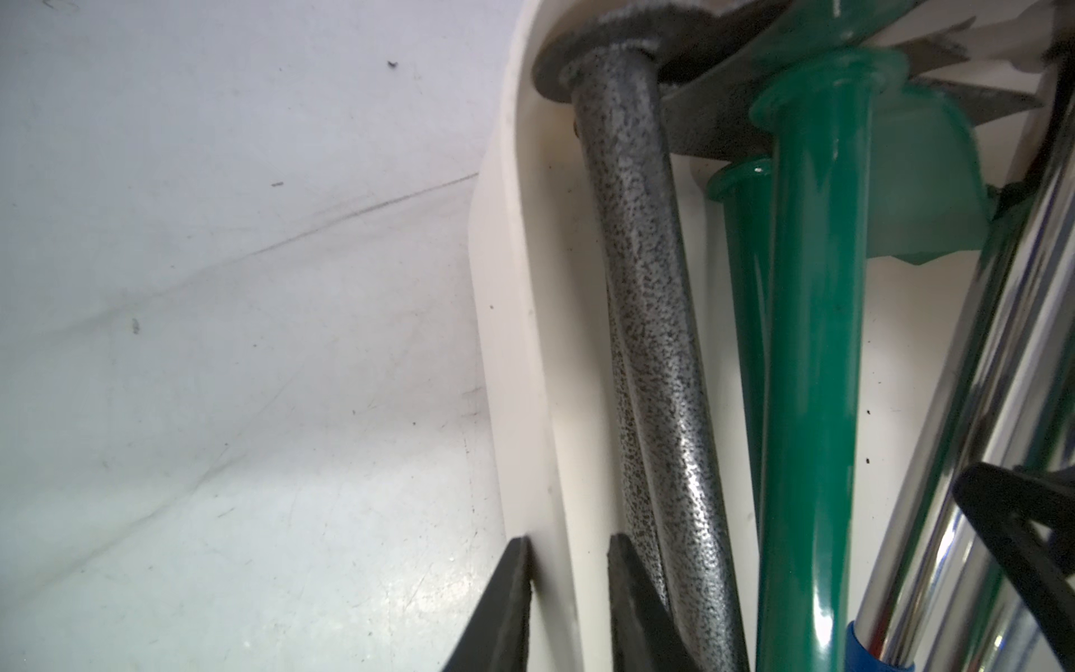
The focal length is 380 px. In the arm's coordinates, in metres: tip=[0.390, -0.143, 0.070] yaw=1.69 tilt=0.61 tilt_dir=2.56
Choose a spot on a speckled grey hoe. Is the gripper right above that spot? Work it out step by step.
Speckled grey hoe: pixel (595, 68)
Where the gripper would land: (553, 550)
Offset right in the image ≈ 0.007 m
Offset up in the image ≈ 0.110 m
Image right, in the arm's axes = (cos(yaw), sin(yaw)) = (cos(1.69), sin(1.69)) = (-0.119, 0.993)
Image up, in the arm's axes = (-sin(yaw), cos(yaw)) = (-0.993, -0.119)
Move = offset right × image right + offset up × image up = 0.007 × (-0.119, 0.993) + 0.110 × (-0.993, -0.119) = (-0.110, -0.006) m
Target = tip + move = (0.390, -0.143) + (-0.110, -0.006) = (0.280, -0.149) m
Distance to move = √((-0.110)² + (-0.006)²) = 0.110 m
Lined up (within 0.02 m)? 0.110 ≥ 0.02, so no
